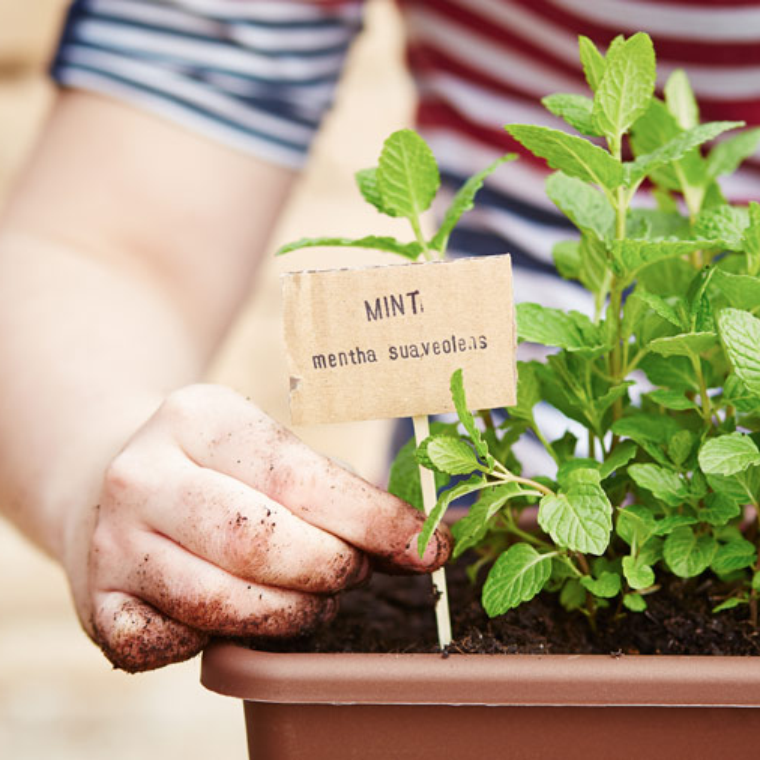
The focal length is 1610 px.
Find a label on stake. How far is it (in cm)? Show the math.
Position in the image: (400, 349)
Endpoints: (343, 271), (451, 640)
Apparent span = √((451 - 343)² + (640 - 271)²) = 384 px
True span ≈ 12.9 cm
Distance from the camera = focal length × true span / apparent span = 1610 × 12.9 / 384 = 54.1 cm
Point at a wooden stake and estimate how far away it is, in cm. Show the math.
Position in the image: (437, 574)
Endpoints: (419, 415), (446, 646)
Apparent span = √((446 - 419)² + (646 - 415)²) = 233 px
True span ≈ 8.1 cm
Distance from the camera = focal length × true span / apparent span = 1610 × 8.1 / 233 = 56.0 cm
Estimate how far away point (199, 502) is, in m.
0.54
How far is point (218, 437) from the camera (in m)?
0.56
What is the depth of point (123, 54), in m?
0.81
